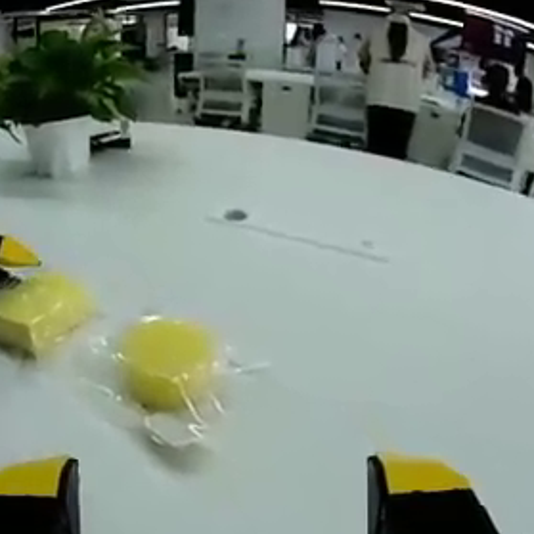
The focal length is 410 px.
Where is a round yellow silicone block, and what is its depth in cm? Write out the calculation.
Pixel: (169, 356)
Edges: (123, 364), (213, 364)
Span in the image = 213 - 123 = 90 px
Physical span: about 7.3 cm
Depth = focal length * physical span / span in the image = 410 * 7.3 / 90 = 33.3 cm
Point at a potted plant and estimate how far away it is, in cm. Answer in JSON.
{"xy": [62, 85], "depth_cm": 68.4}
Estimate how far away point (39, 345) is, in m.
0.361
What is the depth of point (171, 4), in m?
4.717
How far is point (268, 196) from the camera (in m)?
0.720
